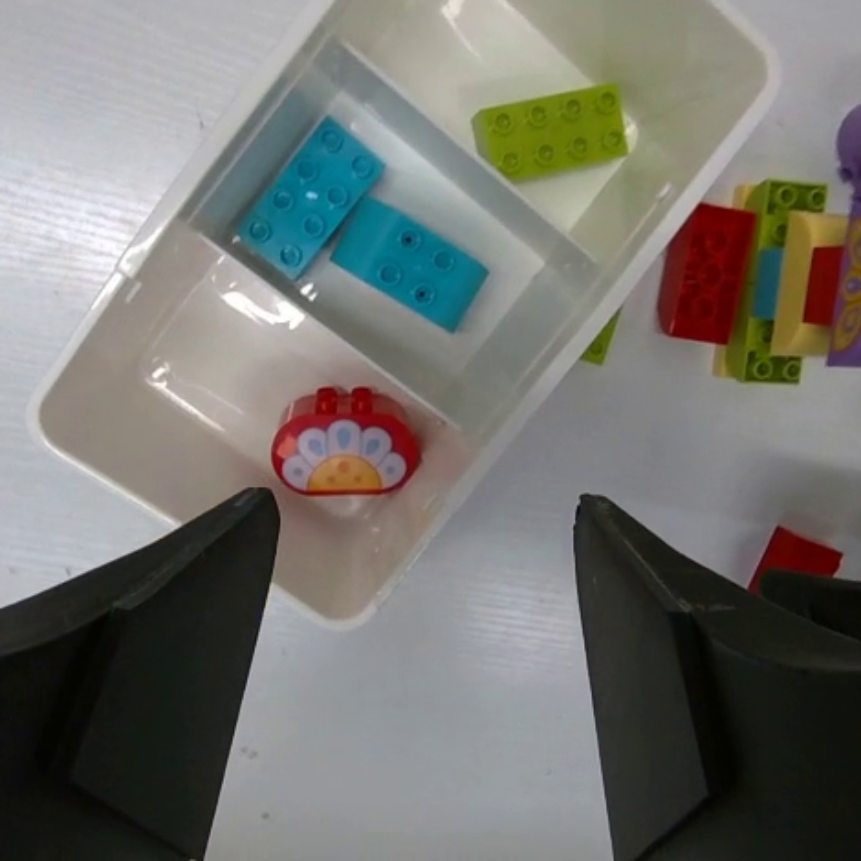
**If the gripper moved sideways into the lime brick at (554, 130), which side of the gripper, right or left, would trail behind the contact, as the camera sees it?
a) right
b) left**
b

**Excluding the object nearer the left edge of the view, which one remains, the rounded red brick at (345, 449) or the lime brick at (554, 130)?
a) the rounded red brick
b) the lime brick**
b

